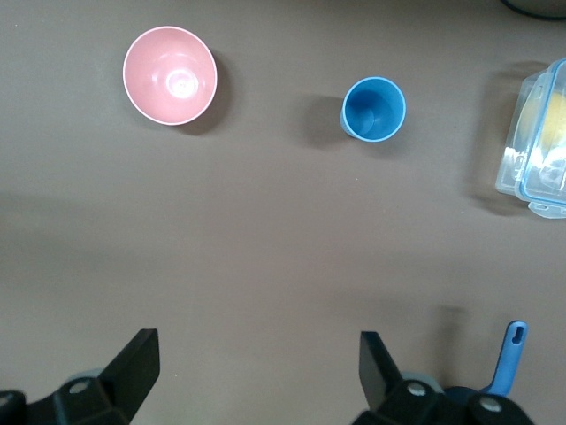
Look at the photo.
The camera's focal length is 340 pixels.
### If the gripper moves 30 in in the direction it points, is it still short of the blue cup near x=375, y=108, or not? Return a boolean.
False

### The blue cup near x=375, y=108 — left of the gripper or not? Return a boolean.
False

